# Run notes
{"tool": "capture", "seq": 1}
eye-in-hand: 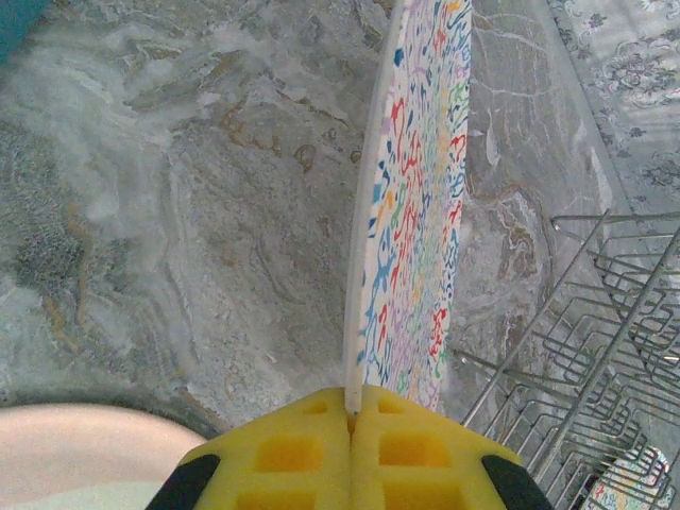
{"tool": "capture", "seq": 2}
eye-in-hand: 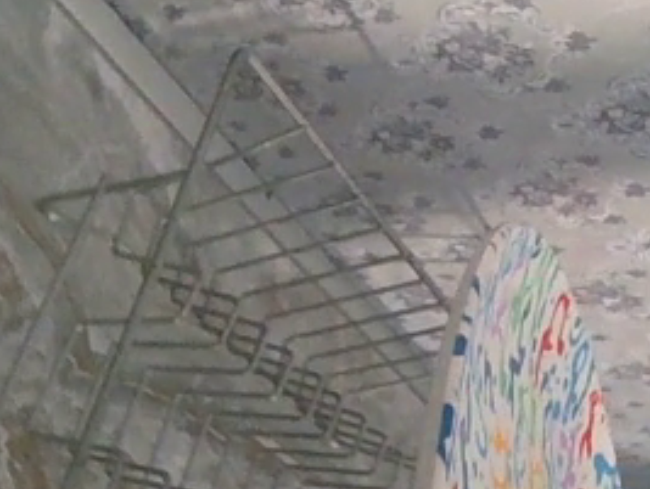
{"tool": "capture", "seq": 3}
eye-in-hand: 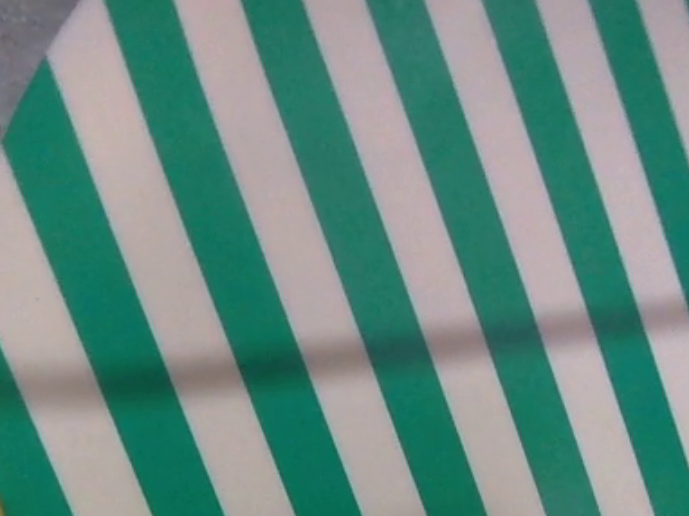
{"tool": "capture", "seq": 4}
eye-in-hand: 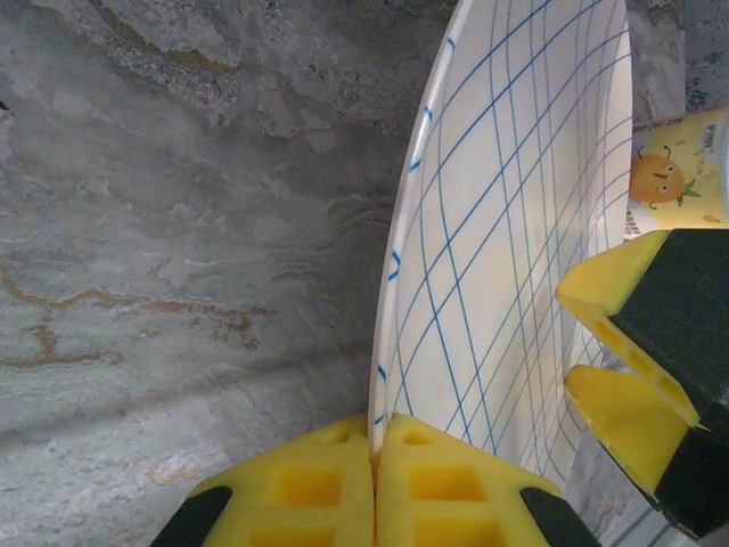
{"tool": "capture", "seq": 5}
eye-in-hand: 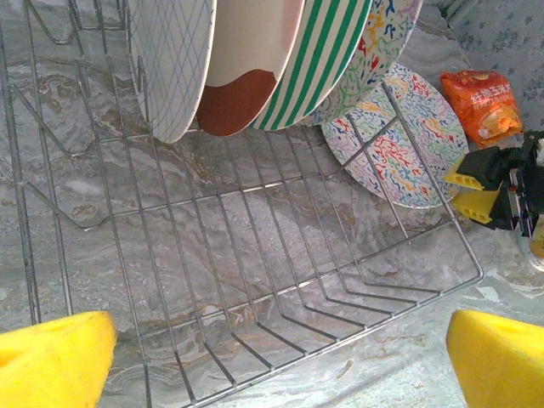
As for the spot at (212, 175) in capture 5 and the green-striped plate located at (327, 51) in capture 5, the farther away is the spot at (212, 175) in capture 5.
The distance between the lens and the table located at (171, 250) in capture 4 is 128mm.
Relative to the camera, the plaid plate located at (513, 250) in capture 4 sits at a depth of 152mm.
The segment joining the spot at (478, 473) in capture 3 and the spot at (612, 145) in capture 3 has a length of 63mm.
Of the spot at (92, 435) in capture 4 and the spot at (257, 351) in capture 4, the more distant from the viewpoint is the spot at (257, 351) in capture 4.
